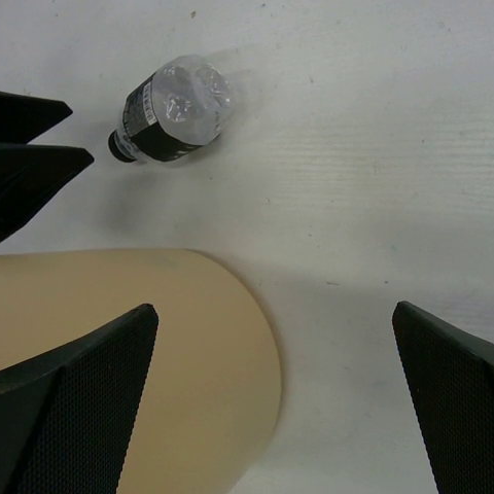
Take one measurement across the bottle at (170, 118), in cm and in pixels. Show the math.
True span ~ 5.9 cm
Edge pixels: (142, 84), (195, 148)
Span in the image = sqrt((195 - 142)**2 + (148 - 84)**2) = 83 px
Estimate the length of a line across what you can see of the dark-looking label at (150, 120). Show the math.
True span ~ 5.8 cm
Edge pixels: (131, 93), (176, 158)
Span in the image = sqrt((176 - 131)**2 + (158 - 93)**2) = 79 px
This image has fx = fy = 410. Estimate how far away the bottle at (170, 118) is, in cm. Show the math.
Distance = focal length * true span / span in the image = 410 * 5.9 / 83 = 29.1 cm
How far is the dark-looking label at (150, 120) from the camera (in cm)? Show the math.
Distance = focal length * true span / span in the image = 410 * 5.8 / 79 = 30.1 cm
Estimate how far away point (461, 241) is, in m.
0.249
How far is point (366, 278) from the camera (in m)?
0.282
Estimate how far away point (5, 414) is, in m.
0.068
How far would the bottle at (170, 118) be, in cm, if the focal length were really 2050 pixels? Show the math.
Distance = focal length * true span / span in the image = 2050 * 5.9 / 83 = 145.7 cm
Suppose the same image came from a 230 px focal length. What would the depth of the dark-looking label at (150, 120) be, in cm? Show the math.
Distance = focal length * true span / span in the image = 230 * 5.8 / 79 = 16.9 cm
